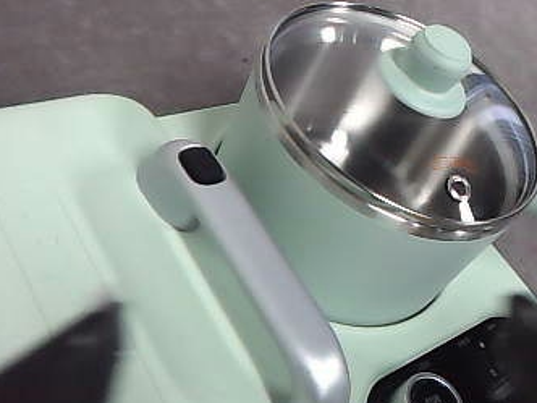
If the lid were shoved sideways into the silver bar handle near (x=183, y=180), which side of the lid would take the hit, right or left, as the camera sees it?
left

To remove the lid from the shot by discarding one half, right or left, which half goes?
right

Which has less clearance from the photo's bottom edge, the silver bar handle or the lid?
the silver bar handle

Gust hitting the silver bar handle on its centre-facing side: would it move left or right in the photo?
left

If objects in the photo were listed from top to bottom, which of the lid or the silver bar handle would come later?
the silver bar handle

